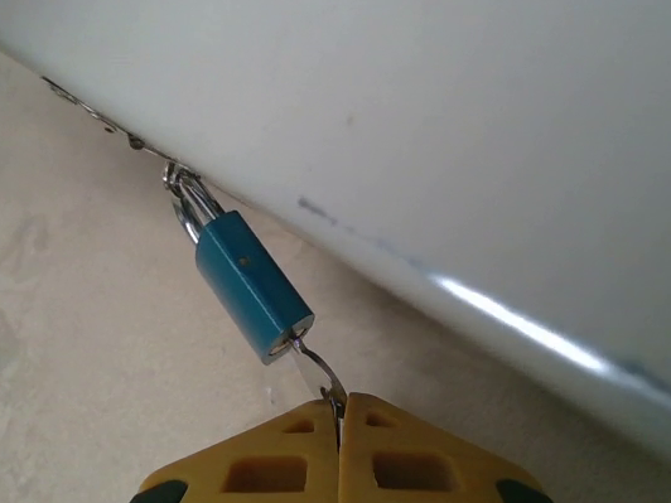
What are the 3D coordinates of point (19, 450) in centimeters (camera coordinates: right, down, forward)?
(-10.6, 6.7, 16.7)

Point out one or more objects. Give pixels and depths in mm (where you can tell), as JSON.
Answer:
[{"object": "white box", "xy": [468, 96]}, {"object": "thin metal key", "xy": [319, 375]}, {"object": "small blue padlock", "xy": [251, 289], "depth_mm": 85}]

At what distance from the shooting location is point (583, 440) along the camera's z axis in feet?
0.304

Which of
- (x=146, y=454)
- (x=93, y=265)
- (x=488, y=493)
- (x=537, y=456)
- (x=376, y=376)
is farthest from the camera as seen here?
(x=93, y=265)

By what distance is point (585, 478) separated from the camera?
0.090 m

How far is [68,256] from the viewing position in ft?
0.651

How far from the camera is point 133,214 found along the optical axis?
0.189 metres

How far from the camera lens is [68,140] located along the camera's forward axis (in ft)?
0.779

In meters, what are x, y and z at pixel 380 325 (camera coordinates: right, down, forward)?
(0.011, 0.018, 0.122)

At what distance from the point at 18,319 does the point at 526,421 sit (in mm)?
192

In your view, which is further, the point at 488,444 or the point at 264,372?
the point at 264,372

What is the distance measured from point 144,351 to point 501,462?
121 millimetres

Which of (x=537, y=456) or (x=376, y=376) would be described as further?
(x=376, y=376)

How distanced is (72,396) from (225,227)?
0.376ft

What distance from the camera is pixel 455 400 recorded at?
4.19 inches

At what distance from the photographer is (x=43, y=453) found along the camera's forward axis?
0.528ft

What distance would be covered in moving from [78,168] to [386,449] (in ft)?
0.671

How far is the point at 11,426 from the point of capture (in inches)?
6.84
